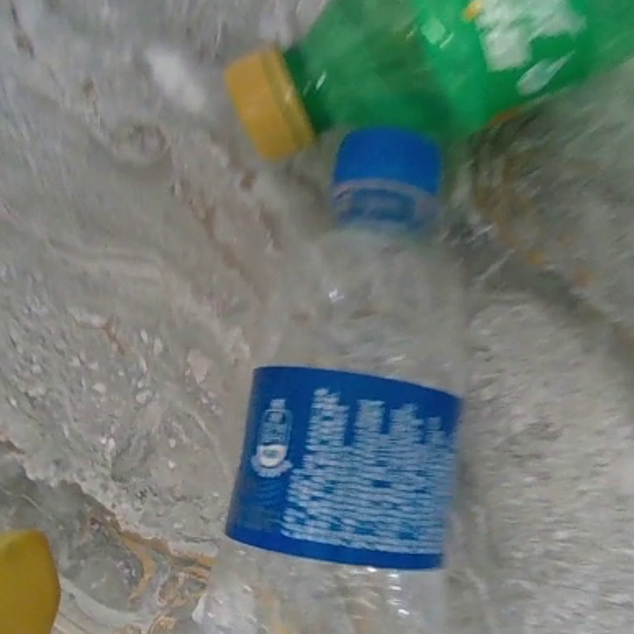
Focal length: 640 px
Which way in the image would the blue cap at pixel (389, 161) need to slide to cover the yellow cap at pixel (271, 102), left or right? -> Left
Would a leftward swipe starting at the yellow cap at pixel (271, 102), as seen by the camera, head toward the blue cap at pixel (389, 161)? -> No
